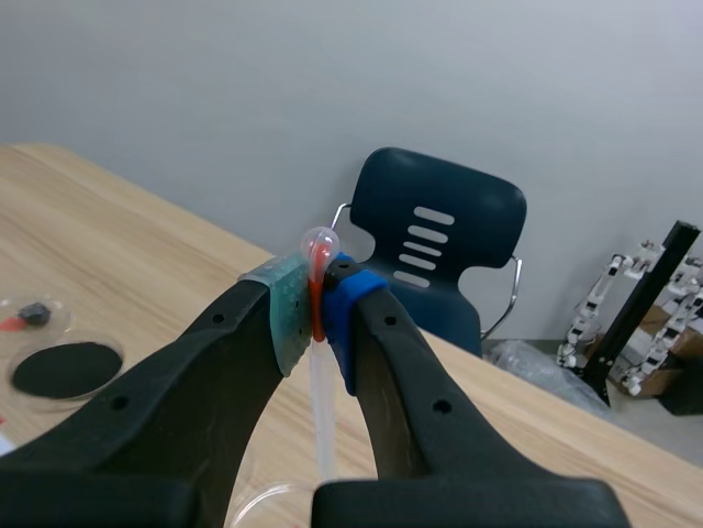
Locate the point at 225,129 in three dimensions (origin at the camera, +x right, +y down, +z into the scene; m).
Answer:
(-0.335, -0.335, 1.083)

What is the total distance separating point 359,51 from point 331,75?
0.09 metres

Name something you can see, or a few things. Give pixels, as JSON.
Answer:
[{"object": "clear pipette", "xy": [321, 422]}]

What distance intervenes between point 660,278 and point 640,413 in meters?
0.61

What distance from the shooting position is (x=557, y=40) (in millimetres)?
1039

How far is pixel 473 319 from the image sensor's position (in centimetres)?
117.8

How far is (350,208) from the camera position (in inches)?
45.48

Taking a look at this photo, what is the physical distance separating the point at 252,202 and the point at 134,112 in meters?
0.36

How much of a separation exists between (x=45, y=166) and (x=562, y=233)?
1349 mm

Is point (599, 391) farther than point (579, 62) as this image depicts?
Yes

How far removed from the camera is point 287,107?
3.515 feet

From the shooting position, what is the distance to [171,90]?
1016 mm

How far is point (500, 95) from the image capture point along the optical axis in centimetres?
109.8

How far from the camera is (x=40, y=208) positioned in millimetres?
607

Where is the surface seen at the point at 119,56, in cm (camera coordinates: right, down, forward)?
(-53.9, -46.2, 95.6)

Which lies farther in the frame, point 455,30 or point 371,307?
point 455,30

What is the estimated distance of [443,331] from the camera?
3.619ft

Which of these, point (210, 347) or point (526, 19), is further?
point (526, 19)
